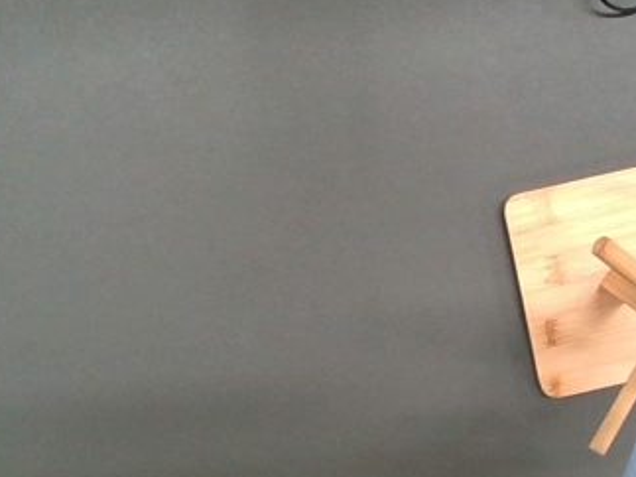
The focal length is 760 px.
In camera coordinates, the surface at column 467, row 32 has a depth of 55.2 centimetres.
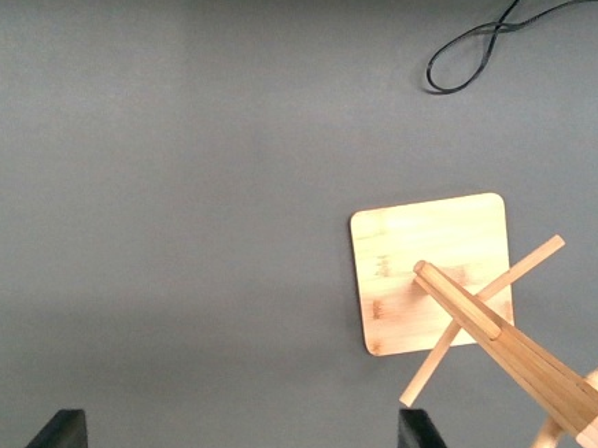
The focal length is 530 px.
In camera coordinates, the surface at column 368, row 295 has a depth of 57.1 centimetres.
